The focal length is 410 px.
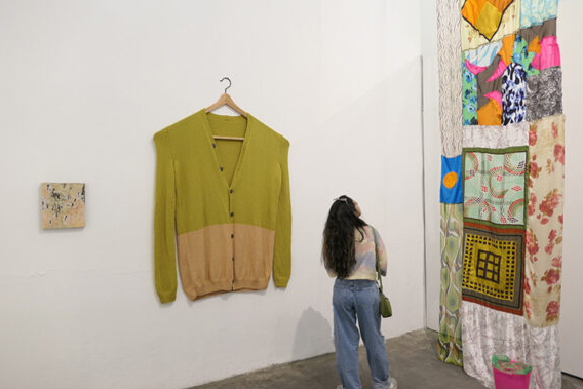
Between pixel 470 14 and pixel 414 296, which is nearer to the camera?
pixel 470 14

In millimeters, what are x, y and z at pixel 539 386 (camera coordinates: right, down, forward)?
(1551, 1202, 2572)

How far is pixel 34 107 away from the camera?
91.5 inches

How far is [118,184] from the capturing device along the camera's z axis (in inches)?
101

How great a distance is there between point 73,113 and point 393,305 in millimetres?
2940

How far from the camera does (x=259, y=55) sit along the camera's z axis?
304 centimetres

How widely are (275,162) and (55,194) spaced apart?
1450mm

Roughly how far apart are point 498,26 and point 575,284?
1.84 meters

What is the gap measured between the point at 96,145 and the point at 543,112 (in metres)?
2.77

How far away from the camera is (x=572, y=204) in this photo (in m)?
2.83

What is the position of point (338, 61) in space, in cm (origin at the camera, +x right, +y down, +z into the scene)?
(39, -111, 341)

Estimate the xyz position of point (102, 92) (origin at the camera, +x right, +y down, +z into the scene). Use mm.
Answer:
(-1162, -623, 2507)

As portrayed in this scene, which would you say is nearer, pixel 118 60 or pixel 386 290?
pixel 118 60

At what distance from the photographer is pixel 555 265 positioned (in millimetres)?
2562

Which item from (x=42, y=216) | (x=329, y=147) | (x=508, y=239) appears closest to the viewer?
(x=42, y=216)

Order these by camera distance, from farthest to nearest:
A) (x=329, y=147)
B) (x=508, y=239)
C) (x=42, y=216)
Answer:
(x=329, y=147) → (x=508, y=239) → (x=42, y=216)

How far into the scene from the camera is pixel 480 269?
2.92 m

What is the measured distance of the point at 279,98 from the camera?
3.14 m

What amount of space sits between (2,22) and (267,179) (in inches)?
71.6

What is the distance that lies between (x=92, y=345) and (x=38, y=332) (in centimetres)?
31

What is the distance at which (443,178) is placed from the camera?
126 inches

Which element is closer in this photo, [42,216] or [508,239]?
[42,216]

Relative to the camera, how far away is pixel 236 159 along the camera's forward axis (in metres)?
2.95
